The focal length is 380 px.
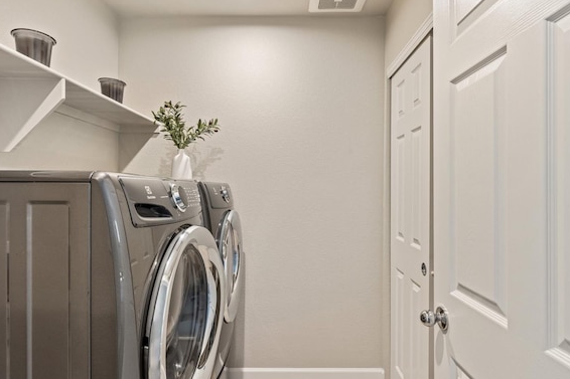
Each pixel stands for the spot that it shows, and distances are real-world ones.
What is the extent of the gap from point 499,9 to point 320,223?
178cm

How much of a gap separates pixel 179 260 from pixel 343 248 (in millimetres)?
1543

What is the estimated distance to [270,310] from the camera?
95.9 inches

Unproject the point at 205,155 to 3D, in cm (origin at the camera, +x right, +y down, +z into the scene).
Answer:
(-51, -22, 243)

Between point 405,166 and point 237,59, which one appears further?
point 237,59

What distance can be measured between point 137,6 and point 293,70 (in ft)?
3.32

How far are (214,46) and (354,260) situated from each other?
164cm

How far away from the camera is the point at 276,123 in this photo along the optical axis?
7.99 ft

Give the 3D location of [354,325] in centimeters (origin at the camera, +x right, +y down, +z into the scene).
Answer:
(45, 87, 242)

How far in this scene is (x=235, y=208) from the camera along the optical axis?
243 centimetres

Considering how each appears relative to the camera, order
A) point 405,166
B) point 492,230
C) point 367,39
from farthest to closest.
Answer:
point 367,39 → point 405,166 → point 492,230

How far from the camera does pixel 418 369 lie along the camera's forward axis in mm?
1818

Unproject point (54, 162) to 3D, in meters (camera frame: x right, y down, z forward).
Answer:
(-1.08, -0.13, 1.79)

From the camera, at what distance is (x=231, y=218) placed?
6.39ft

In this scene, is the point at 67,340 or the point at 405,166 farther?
the point at 405,166

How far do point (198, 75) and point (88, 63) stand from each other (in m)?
0.63

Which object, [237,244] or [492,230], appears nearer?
[492,230]

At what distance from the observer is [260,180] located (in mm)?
2437

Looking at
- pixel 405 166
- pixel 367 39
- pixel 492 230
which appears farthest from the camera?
pixel 367 39

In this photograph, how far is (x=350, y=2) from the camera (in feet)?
7.11

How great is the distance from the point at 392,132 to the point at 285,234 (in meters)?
0.92

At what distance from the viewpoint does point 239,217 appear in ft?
7.47

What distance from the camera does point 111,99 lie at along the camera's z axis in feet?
6.20
